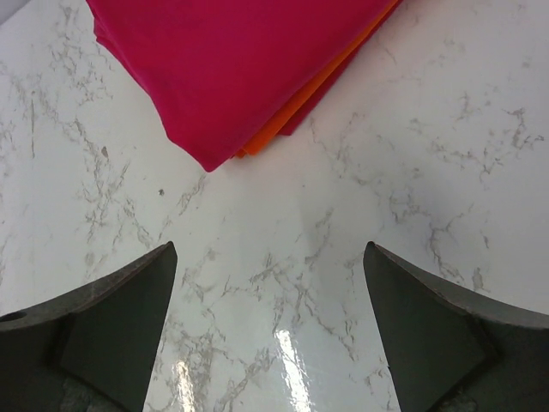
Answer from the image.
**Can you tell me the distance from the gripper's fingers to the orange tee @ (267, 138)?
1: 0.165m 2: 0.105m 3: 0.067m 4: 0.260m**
2: 0.105m

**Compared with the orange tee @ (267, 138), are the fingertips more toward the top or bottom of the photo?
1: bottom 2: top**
1: bottom

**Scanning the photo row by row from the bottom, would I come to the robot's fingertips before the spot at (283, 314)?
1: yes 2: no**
2: no

